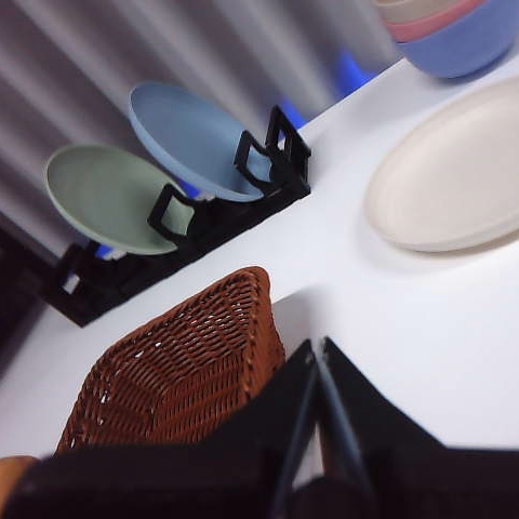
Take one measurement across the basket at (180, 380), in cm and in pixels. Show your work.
True size ≈ 19.9 cm
Edge pixels: (57, 450), (273, 322)
Apparent size = √((273 - 57)² + (450 - 322)²) = 251 px
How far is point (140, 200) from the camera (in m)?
0.683
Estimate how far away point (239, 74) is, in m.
0.719
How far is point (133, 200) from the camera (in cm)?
67.7
